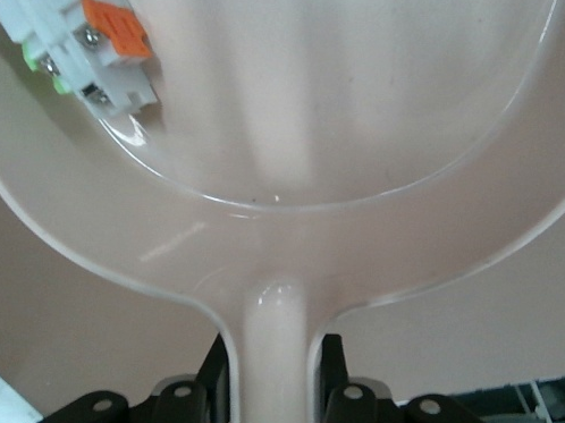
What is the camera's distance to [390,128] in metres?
0.17

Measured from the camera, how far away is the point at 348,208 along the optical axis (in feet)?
0.60

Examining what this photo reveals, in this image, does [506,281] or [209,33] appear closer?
[209,33]

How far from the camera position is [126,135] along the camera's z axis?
0.19 metres

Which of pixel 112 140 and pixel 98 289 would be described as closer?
pixel 112 140

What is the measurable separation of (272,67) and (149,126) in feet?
0.19

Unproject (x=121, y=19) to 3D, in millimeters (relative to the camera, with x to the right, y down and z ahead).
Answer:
(-59, -71, 163)

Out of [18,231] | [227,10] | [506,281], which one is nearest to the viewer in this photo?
[227,10]

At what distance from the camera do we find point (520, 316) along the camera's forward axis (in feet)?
1.50

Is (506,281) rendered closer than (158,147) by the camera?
No

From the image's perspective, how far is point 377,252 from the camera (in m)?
0.16

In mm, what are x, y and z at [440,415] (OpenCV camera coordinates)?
(38, 49, 104)

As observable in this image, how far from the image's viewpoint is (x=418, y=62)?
0.17 meters

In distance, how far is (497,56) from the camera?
15.7 centimetres

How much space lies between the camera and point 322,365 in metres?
0.14

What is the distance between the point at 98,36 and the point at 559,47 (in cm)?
16.1

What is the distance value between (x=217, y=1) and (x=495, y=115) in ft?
0.38

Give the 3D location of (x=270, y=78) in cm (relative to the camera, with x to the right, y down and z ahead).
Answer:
(-0.5, -5.3, 17.7)

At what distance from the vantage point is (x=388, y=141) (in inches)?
6.87

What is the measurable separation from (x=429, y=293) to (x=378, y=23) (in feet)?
1.09

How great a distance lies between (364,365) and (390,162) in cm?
38.2

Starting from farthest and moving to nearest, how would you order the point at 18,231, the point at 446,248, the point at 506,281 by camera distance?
the point at 506,281 → the point at 18,231 → the point at 446,248

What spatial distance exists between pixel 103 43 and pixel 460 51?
0.426 ft
